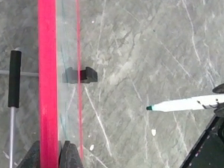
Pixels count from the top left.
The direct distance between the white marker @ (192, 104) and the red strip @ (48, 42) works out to 159 millimetres.
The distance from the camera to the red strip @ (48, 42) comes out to 109 millimetres.
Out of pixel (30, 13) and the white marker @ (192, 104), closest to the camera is the white marker @ (192, 104).
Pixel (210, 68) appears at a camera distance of 569 millimetres.
